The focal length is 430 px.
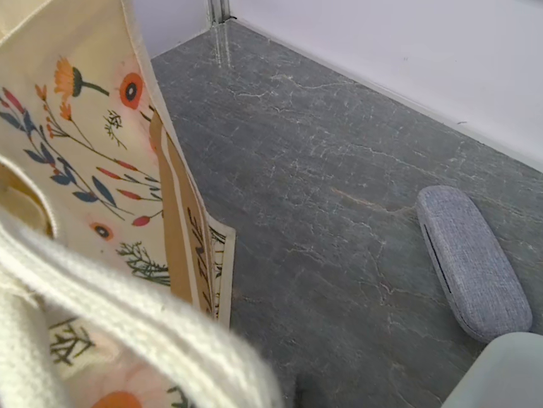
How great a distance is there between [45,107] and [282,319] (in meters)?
0.289

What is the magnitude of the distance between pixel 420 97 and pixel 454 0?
0.457ft

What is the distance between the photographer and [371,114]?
594mm

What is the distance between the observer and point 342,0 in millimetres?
627

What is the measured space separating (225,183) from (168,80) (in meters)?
0.245

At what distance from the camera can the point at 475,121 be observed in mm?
579

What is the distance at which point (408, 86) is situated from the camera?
0.626 m

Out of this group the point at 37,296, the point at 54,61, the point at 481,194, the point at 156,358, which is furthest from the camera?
the point at 481,194

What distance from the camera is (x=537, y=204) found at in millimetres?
489

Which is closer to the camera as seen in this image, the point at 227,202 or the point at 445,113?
the point at 227,202

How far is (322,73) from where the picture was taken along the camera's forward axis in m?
0.665

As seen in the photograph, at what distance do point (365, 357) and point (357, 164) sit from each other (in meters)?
0.227

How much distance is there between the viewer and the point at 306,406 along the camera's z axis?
85 millimetres

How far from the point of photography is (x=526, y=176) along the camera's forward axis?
0.516 meters

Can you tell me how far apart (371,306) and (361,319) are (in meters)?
0.017

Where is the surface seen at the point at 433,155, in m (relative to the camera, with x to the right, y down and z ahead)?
(0.204, -0.059, 0.541)

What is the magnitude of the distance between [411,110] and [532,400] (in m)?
0.392

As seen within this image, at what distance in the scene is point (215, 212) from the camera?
1.617ft

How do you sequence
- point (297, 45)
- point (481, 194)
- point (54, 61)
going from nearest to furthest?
point (54, 61) < point (481, 194) < point (297, 45)

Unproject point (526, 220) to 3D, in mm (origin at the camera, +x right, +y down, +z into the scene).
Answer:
(277, 14, 476)

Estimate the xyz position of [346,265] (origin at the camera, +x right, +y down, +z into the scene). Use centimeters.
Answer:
(7.6, 5.6, 44.7)

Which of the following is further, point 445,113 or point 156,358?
point 445,113

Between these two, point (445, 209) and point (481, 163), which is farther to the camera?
point (481, 163)
